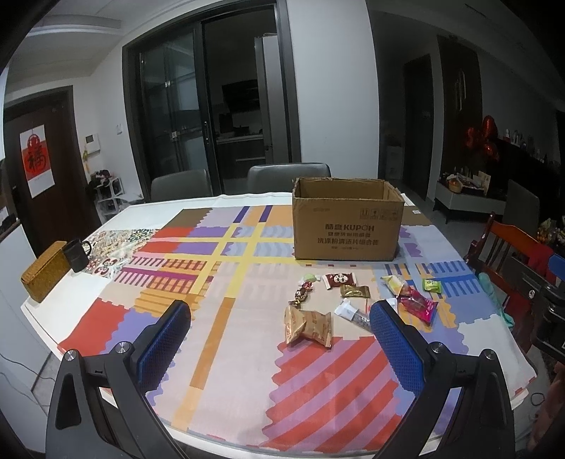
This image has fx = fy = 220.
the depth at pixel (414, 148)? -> approx. 268.8 cm
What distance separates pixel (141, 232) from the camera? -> approx. 71.6 cm
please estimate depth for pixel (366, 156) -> approx. 144.8 cm
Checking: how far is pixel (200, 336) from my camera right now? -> approx. 33.2 cm
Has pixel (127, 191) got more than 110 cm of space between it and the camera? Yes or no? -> yes
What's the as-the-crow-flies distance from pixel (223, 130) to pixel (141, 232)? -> approx. 352.6 cm
